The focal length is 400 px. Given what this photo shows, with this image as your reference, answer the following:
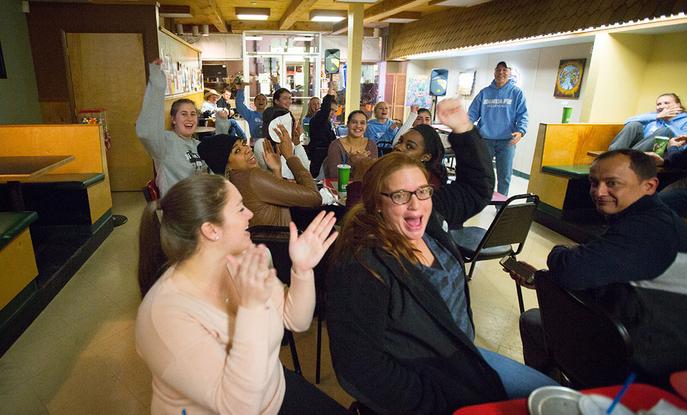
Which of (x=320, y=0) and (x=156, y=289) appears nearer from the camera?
(x=156, y=289)

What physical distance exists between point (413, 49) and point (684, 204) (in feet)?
25.1

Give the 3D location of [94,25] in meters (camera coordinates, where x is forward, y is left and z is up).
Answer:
(5.64, 3.51, 2.57)

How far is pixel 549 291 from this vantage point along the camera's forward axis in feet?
5.02

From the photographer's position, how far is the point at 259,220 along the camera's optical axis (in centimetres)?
231

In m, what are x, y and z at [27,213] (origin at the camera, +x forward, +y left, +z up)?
(2.70, 2.13, -0.04)

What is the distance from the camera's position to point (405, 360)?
4.24 feet

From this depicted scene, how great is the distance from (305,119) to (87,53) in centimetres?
336

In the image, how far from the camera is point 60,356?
93.8 inches

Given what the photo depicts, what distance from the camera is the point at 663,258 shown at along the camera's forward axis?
1442mm

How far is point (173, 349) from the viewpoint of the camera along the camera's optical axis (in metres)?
0.98

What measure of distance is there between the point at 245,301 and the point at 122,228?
4.22 metres

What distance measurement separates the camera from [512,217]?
2.61 m

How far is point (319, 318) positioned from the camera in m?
2.18

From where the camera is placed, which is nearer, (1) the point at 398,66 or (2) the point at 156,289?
(2) the point at 156,289

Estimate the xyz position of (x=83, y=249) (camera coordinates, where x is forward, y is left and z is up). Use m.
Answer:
(3.62, 2.36, -0.38)

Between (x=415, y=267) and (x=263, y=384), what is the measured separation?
573 mm

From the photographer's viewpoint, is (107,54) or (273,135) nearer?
(273,135)

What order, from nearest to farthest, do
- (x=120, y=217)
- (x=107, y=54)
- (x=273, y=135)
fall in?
(x=273, y=135), (x=120, y=217), (x=107, y=54)

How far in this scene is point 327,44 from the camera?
12.9m

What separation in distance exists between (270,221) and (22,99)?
5.23m

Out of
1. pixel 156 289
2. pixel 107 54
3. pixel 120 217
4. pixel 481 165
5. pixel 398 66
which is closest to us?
pixel 156 289

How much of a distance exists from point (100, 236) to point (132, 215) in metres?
0.92
